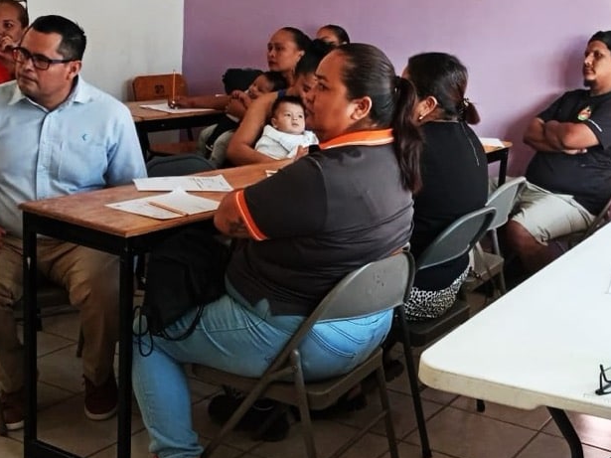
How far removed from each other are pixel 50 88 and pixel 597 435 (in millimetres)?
2062

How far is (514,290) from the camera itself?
2.25 metres

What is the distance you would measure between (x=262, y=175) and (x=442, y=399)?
101 cm

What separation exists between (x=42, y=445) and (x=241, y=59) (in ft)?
10.8

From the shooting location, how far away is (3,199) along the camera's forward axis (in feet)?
10.3

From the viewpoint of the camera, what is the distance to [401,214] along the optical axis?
8.17 ft

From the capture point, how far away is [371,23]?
5.19 meters

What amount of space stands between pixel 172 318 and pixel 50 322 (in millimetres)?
1671

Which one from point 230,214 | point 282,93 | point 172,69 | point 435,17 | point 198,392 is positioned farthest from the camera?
point 172,69

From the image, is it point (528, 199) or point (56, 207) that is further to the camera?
point (528, 199)

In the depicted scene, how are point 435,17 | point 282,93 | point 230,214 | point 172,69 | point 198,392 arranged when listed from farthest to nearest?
1. point 172,69
2. point 435,17
3. point 282,93
4. point 198,392
5. point 230,214

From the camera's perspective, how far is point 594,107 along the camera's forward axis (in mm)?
4315

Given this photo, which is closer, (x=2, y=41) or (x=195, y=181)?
(x=195, y=181)

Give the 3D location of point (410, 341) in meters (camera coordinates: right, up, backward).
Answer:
(0.32, -0.34, -2.89)

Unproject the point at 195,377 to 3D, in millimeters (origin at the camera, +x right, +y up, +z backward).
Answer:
(-282, -384, -2568)

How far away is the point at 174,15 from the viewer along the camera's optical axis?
5794mm

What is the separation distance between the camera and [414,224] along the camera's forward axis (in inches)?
119

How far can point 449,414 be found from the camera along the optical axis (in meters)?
3.26

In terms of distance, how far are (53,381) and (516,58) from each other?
2.70 meters

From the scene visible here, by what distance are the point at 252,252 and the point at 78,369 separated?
4.41 ft

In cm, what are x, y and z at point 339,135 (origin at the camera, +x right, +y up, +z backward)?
(8, 23, -239)

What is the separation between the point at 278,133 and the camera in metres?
3.98
